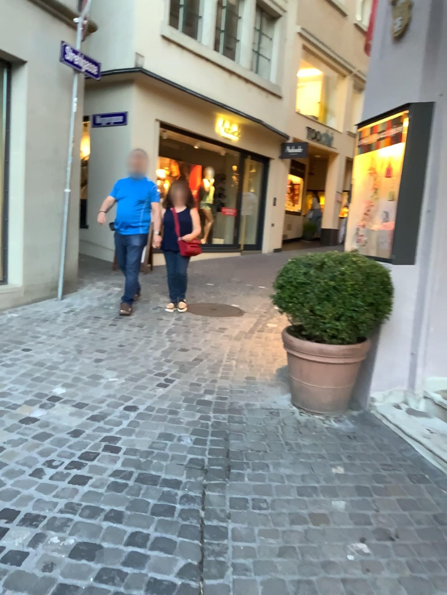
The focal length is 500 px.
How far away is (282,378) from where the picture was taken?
3727 millimetres

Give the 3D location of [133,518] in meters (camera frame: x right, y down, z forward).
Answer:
(-0.36, 0.91, 1.99)

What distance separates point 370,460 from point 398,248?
1.35 m

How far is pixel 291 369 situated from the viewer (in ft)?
10.0

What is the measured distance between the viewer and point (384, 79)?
3266 mm

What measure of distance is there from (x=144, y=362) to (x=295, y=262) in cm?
150

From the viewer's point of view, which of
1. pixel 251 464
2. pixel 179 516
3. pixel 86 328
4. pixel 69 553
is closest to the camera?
pixel 69 553

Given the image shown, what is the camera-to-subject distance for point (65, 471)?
89.4 inches

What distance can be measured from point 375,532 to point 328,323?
1.16 meters

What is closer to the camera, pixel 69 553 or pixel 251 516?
pixel 69 553

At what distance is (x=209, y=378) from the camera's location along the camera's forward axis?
363 cm

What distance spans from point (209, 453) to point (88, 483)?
0.64 meters

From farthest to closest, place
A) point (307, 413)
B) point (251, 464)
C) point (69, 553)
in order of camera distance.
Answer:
point (307, 413) > point (251, 464) > point (69, 553)

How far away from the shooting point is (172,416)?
297cm

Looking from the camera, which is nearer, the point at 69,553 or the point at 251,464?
the point at 69,553

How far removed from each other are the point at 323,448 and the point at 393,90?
2247 millimetres

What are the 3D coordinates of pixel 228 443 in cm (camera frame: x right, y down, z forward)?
(3, 82, 267)

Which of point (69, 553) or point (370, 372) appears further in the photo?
point (370, 372)

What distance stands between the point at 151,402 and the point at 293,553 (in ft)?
4.92

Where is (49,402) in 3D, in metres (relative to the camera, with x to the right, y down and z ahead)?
(-1.05, 0.67, 3.02)

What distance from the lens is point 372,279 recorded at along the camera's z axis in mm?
2949

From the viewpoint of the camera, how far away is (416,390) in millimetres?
3154

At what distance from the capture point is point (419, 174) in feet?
9.98
